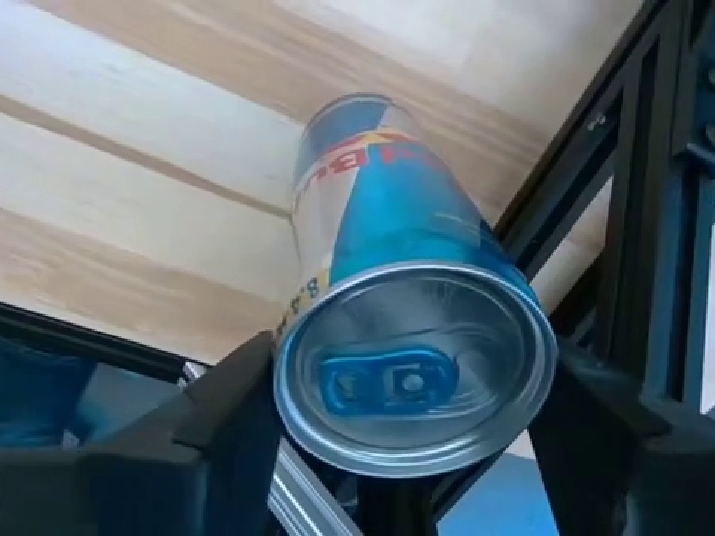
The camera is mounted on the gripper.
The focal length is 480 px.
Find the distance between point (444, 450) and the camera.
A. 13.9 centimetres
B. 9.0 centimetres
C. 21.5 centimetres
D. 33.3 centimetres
B
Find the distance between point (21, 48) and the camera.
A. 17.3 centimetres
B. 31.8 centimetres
A
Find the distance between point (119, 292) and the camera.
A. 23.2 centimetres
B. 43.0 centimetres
A
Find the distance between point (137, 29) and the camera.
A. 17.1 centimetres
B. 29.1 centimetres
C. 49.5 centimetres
A
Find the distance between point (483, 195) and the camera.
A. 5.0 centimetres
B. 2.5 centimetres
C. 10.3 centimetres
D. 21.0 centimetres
D
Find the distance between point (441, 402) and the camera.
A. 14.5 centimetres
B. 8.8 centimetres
B
